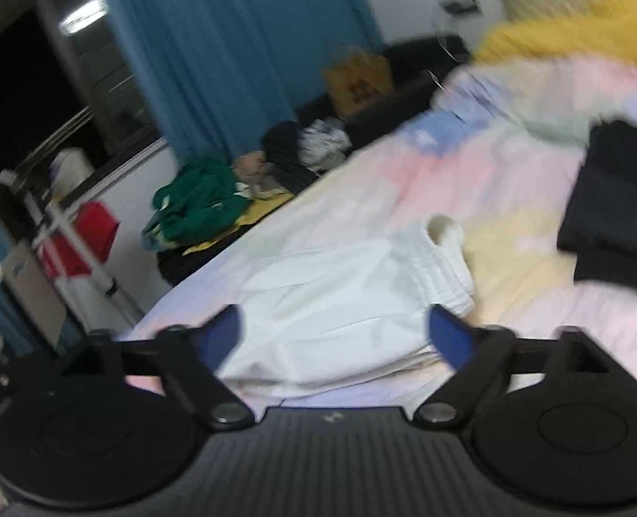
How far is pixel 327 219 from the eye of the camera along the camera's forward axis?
67.3 cm

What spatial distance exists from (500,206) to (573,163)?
0.157 meters

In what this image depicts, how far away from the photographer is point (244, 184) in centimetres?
147.0

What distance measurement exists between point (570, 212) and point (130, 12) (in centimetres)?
179.7

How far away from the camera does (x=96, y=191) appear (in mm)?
1559

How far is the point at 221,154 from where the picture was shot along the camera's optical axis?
1.645m

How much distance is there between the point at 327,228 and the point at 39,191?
1060 mm

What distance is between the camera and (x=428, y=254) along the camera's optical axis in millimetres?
391

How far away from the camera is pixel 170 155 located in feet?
5.383

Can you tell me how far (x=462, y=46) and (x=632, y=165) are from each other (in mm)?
1325

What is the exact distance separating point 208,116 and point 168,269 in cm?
74.8

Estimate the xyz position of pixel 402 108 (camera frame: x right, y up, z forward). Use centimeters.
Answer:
(28.4, 51.3, 112.2)

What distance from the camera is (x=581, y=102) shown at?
0.434m

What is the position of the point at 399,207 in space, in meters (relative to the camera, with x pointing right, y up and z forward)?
(0.145, 0.090, 0.623)

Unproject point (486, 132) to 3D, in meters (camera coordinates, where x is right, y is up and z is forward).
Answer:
(0.357, 0.264, 0.663)

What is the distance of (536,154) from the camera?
1.714ft

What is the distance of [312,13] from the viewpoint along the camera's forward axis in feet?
5.096

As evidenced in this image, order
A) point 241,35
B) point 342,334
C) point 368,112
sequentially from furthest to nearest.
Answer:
point 241,35, point 368,112, point 342,334

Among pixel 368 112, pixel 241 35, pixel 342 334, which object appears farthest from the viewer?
pixel 241 35

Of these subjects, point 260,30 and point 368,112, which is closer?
point 368,112

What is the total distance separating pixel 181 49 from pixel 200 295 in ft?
4.336

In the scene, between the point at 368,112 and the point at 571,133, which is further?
the point at 368,112
